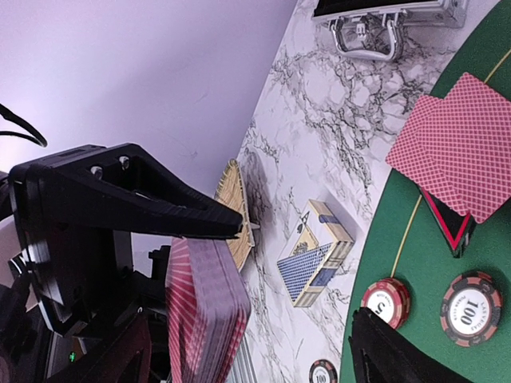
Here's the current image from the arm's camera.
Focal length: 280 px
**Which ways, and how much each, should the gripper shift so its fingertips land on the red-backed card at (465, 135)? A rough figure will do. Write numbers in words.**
right: thirteen centimetres, up: six centimetres and forward: seven centimetres

